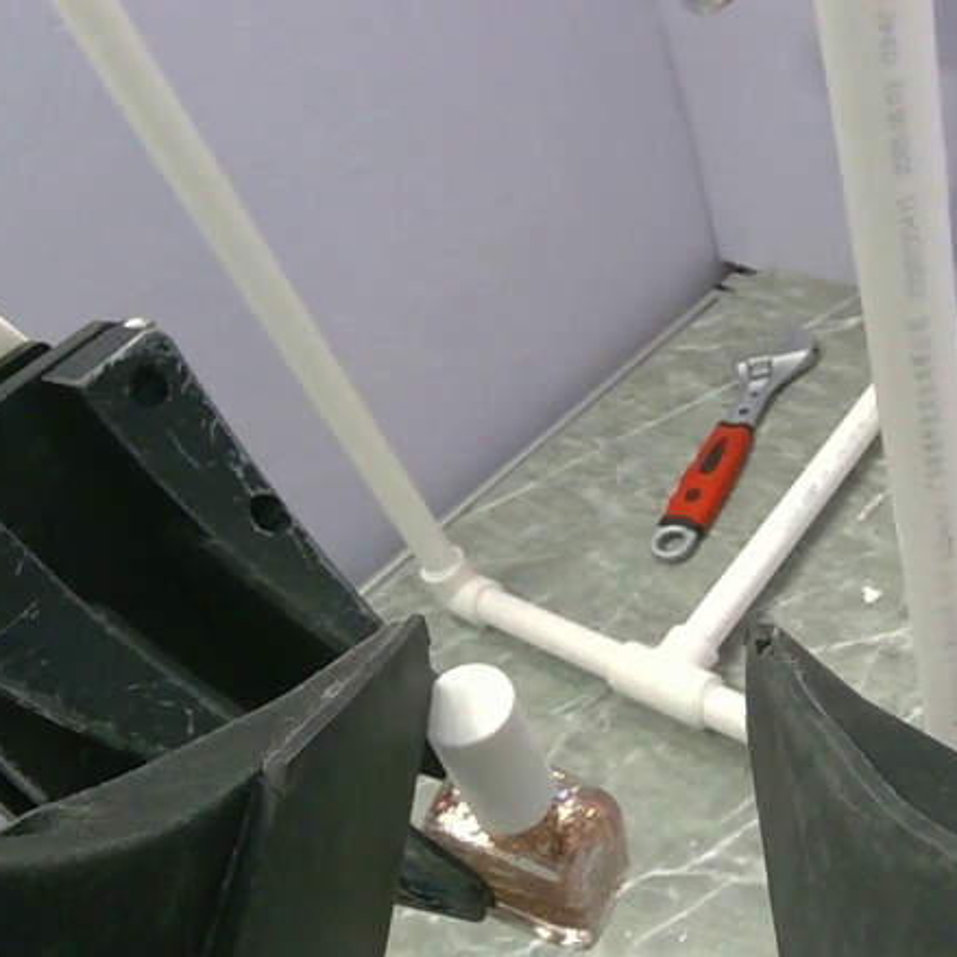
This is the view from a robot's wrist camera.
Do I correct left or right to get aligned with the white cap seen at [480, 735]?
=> left
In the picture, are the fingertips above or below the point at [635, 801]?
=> above
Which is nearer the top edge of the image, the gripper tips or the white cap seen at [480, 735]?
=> the gripper tips
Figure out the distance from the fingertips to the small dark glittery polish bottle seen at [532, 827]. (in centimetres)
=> 4.0 cm
